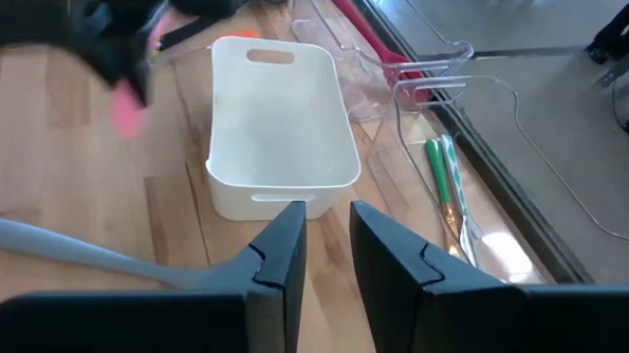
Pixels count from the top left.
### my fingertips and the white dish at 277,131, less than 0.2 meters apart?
no

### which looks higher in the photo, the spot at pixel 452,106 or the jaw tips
the spot at pixel 452,106

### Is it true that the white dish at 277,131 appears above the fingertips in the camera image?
yes

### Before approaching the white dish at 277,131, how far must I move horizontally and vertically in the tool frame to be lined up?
0.041 meters to the left / 0.060 meters down

